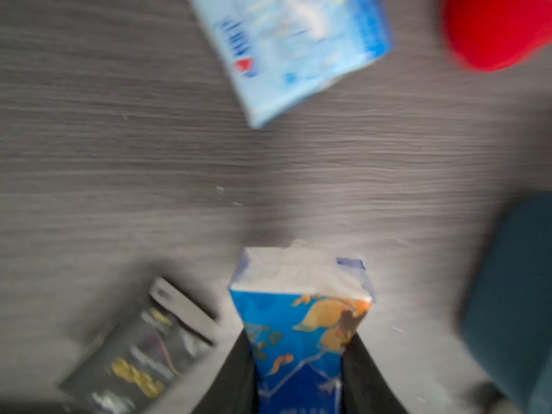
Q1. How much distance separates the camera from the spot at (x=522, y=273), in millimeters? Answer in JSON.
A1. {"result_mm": 144}

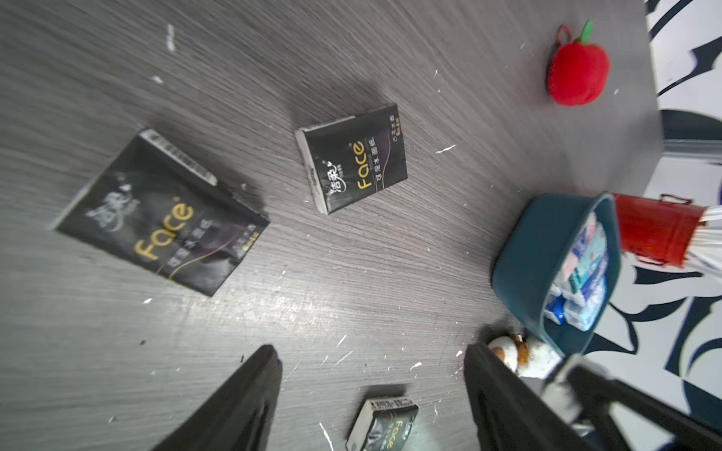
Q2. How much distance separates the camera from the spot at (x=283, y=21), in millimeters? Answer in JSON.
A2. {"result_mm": 131}

